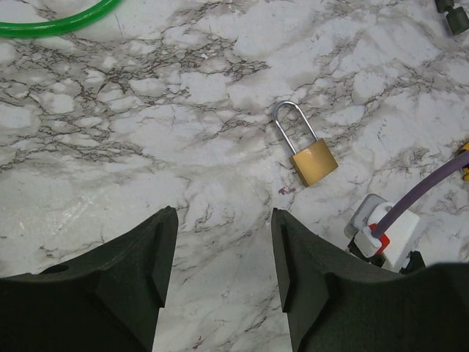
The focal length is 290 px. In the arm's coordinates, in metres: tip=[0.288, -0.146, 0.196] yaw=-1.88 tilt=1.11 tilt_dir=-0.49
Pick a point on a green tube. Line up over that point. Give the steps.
Green tube: pixel (56, 27)
Where the gripper would land: (173, 228)
Offset right in the image ~ -0.133 m
Offset up in the image ~ 0.205 m
Image right, in the arm's axes = (cos(yaw), sin(yaw)) = (cos(-1.88), sin(-1.88)) = (-0.304, -0.953)
Image up, in the arm's axes = (-sin(yaw), cos(yaw)) = (0.953, -0.304)
Move = offset right * image right + offset up * image up = -0.133 * (-0.304, -0.953) + 0.205 * (0.953, -0.304) = (0.236, 0.064) m
New position = tip + move = (0.288, -0.146) + (0.236, 0.064) = (0.524, -0.082) m
Distance to move = sqrt(0.236**2 + 0.064**2) = 0.245 m
Lined up before moving (within 0.02 m)? 0.245 >= 0.02, so no
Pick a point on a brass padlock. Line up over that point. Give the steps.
Brass padlock: pixel (315, 161)
Where the gripper would land: (173, 228)
Offset right in the image ~ 0.175 m
Offset up in the image ~ 0.085 m
Image right, in the arm's axes = (cos(yaw), sin(yaw)) = (cos(-1.88), sin(-1.88)) = (-0.304, -0.953)
Image up, in the arm's axes = (-sin(yaw), cos(yaw)) = (0.953, -0.304)
Move = offset right * image right + offset up * image up = 0.175 * (-0.304, -0.953) + 0.085 * (0.953, -0.304) = (0.028, -0.193) m
New position = tip + move = (0.288, -0.146) + (0.028, -0.193) = (0.316, -0.339) m
Distance to move = sqrt(0.028**2 + (-0.193)**2) = 0.195 m
Lined up before moving (within 0.02 m)? 0.195 >= 0.02, so no
